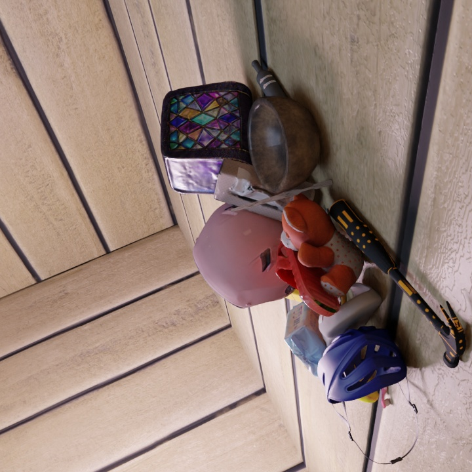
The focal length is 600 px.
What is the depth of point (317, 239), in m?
0.964
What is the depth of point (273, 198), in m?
1.007
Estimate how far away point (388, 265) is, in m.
0.876
